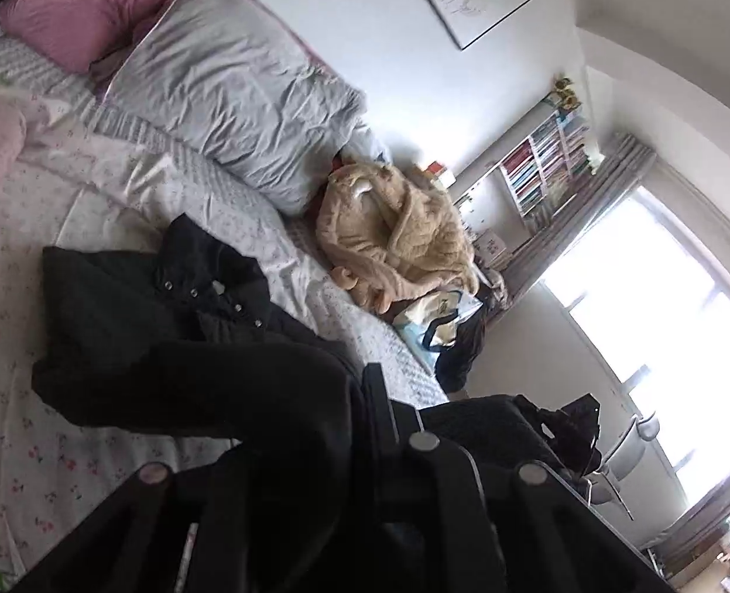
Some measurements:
- checking depth order, the surface at (122, 123) or the surface at (606, 369) nearer the camera? Use a full sentence.
- In this photo, of the surface at (122, 123) and the surface at (606, 369), the one closer to the camera is the surface at (122, 123).
- The surface at (516, 168) nearer to the lens than the surface at (477, 16)? (yes/no)
- No
- Estimate the true distance between the surface at (314, 241) and the surface at (92, 461). (Unit: centimetres) Use a full sentence.
- From the surface at (314, 241) to the surface at (92, 461) it is 101 centimetres.
- Does the surface at (335, 151) lie beyond 60 centimetres of the camera? (yes/no)
- Yes
